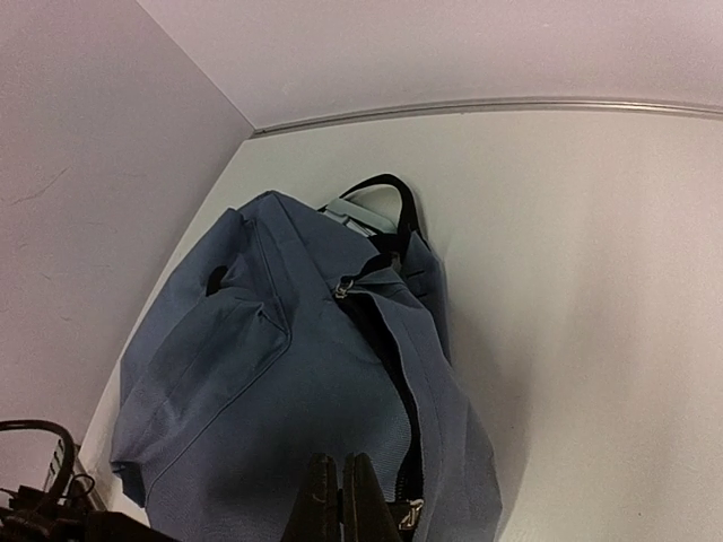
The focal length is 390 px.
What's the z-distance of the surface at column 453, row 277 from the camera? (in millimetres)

Around 356 mm.

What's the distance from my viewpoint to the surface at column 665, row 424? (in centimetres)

Around 20.0 cm.

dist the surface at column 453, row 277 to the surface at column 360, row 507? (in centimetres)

Around 30.5 cm.

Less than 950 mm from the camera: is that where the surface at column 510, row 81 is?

Yes.

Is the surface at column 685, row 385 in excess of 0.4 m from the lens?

No.

